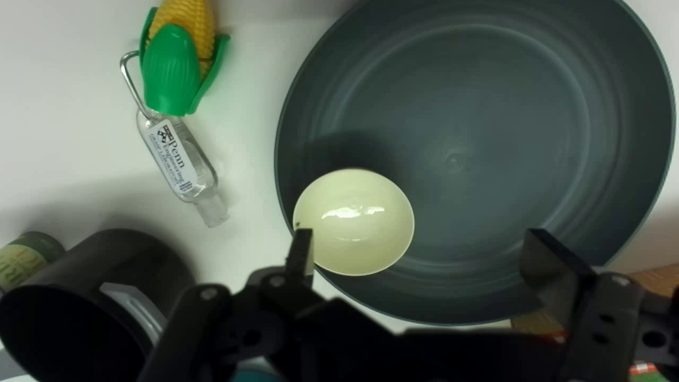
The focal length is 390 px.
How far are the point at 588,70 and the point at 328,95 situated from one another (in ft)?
0.55

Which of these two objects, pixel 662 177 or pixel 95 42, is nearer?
pixel 662 177

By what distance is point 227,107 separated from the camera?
0.28m

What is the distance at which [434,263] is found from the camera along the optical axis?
319 millimetres

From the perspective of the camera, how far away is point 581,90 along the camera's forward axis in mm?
258

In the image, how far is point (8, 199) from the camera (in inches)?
12.64

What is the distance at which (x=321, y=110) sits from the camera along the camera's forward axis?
275 mm

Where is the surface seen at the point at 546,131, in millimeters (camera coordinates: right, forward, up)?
(144, 274, 43)

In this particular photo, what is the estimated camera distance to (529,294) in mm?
300

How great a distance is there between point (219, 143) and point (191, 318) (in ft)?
0.70

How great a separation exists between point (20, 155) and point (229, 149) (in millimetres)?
166

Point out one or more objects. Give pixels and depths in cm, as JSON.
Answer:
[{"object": "white bowl", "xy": [354, 222], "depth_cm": 27.1}]

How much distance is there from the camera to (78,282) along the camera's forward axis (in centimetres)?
24.3

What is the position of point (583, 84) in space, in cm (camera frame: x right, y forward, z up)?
(15.8, 25.5, 7.1)

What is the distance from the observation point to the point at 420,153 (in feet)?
0.94

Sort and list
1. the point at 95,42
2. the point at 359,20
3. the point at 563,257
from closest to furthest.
1. the point at 563,257
2. the point at 359,20
3. the point at 95,42

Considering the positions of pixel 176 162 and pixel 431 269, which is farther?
pixel 431 269

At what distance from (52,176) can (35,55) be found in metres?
0.09
